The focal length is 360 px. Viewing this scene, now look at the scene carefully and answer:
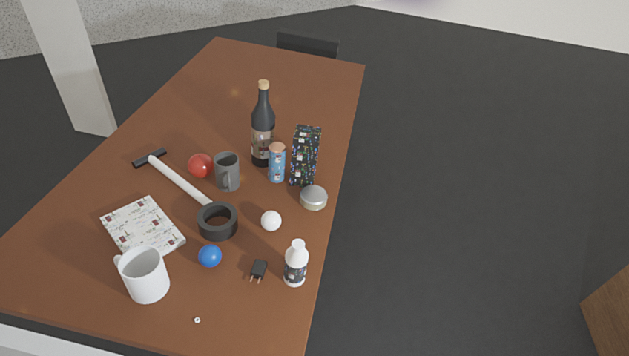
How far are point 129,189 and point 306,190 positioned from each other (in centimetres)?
53.5

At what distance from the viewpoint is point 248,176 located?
1.180 metres

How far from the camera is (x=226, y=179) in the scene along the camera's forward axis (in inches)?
42.60

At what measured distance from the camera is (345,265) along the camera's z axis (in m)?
1.804

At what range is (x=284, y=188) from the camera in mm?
1160

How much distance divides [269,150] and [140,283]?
0.504 metres

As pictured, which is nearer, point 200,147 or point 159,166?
point 159,166

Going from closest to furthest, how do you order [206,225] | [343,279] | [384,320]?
[206,225] → [384,320] → [343,279]

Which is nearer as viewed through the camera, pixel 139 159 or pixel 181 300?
pixel 181 300

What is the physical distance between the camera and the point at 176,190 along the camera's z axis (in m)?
1.103

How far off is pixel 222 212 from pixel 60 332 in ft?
3.258

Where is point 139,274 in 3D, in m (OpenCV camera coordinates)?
(-0.428, 0.236, 0.878)

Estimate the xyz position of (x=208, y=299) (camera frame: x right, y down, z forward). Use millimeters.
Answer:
(-255, 290, 861)

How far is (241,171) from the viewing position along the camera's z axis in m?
1.194

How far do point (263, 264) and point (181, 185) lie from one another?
382mm

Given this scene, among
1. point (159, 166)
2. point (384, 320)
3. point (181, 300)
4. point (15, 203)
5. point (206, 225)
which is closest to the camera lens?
point (181, 300)

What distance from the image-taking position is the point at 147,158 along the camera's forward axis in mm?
1160

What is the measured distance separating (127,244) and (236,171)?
35.1 cm

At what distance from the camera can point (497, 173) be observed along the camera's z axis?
2479mm

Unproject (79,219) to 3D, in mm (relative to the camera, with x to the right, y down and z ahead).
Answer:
(-645, 113, 988)

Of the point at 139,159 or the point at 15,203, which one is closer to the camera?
the point at 139,159

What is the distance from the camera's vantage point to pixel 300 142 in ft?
3.428

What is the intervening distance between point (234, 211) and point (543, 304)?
1.636 meters
